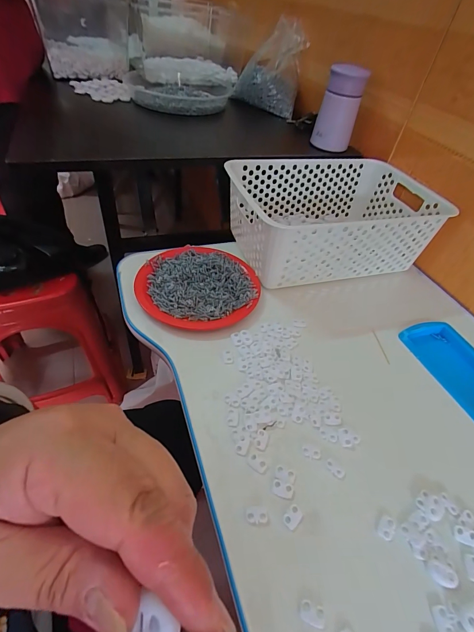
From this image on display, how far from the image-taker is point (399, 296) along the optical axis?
0.479 meters

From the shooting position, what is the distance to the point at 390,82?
1.700ft

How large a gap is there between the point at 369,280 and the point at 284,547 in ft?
1.275

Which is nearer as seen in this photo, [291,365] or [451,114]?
[291,365]

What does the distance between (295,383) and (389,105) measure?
51.1 centimetres

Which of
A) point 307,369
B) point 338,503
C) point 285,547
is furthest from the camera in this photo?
point 307,369

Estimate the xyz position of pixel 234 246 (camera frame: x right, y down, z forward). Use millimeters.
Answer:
(-3, -117, 539)

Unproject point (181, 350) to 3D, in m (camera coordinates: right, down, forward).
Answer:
(-0.066, 0.041, 0.379)

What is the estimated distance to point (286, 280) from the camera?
0.451 metres

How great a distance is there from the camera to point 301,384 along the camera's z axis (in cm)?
35.6

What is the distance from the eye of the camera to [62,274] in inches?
29.23

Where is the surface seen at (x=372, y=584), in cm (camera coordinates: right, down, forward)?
(10.2, 20.1, 24.0)

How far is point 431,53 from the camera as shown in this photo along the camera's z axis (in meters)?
0.468

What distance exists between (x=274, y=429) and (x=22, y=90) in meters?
0.940

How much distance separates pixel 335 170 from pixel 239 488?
520mm

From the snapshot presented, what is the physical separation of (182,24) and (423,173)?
949 millimetres

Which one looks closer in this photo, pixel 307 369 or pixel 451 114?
pixel 307 369

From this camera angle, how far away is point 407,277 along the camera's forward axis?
0.516 metres

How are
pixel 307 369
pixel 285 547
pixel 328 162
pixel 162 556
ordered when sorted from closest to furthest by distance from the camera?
pixel 162 556 < pixel 285 547 < pixel 307 369 < pixel 328 162

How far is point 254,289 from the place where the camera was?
441 mm

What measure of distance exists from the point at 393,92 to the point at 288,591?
0.676 metres

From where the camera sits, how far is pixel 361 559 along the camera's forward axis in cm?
25.1

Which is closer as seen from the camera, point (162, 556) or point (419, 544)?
point (162, 556)
